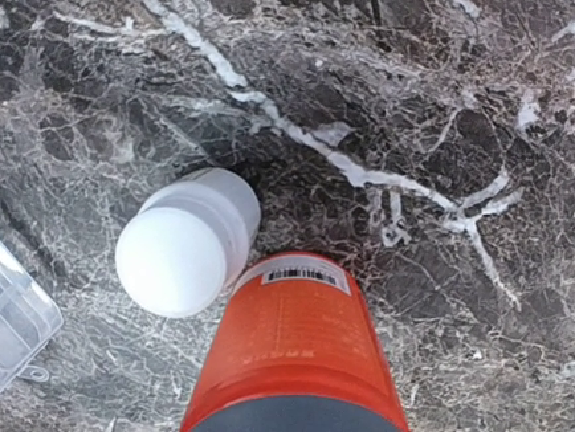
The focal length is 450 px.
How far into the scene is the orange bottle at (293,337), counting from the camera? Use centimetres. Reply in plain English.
9.9cm, roughly.
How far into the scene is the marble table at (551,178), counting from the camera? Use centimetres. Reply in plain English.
15.6cm, roughly.
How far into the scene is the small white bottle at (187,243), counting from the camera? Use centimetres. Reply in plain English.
10.3cm, roughly.
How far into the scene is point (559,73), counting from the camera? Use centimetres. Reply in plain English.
14.7cm, roughly.
